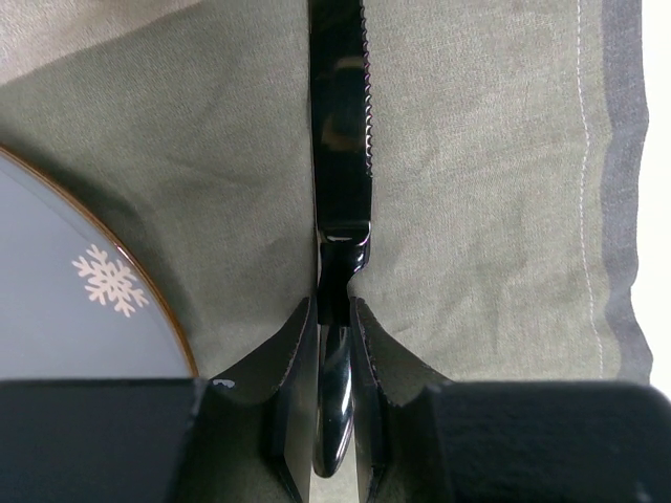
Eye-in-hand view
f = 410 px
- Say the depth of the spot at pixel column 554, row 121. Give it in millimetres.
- Maybe 133 mm.
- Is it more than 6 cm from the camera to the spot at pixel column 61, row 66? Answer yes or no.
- Yes
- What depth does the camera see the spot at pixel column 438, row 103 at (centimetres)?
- The spot at pixel column 438, row 103 sits about 12.7 cm away.
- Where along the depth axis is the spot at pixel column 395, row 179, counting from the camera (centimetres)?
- 13.4 cm.
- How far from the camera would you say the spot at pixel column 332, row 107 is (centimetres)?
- It's about 12.4 cm away.
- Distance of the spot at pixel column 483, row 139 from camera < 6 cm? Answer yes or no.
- No
